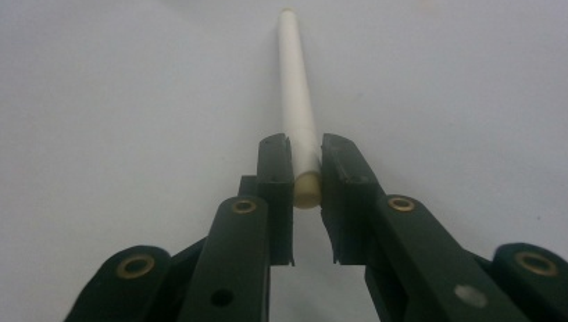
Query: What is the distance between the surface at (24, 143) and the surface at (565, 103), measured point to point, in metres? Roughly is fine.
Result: I'd say 0.29 m.
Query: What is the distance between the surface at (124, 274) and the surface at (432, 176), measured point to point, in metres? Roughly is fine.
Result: I'd say 0.13 m.
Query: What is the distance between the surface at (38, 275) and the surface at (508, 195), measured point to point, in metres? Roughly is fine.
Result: I'd say 0.21 m.
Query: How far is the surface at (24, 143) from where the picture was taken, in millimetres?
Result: 158 mm, roughly.
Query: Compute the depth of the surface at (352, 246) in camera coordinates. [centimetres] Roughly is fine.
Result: I'd say 8 cm.
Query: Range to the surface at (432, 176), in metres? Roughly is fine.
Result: It's about 0.14 m away.
